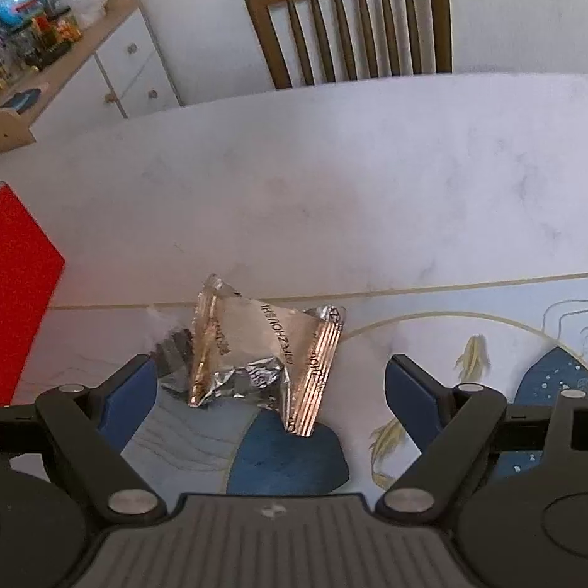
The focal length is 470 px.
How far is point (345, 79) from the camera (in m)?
1.082
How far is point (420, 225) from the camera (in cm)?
34.9
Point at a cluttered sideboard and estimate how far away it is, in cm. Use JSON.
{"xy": [113, 76], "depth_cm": 92.6}
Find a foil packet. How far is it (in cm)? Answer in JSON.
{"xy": [267, 354], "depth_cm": 25.9}
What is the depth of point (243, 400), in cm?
28.9
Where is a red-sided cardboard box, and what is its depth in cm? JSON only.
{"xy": [9, 264], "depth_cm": 35.3}
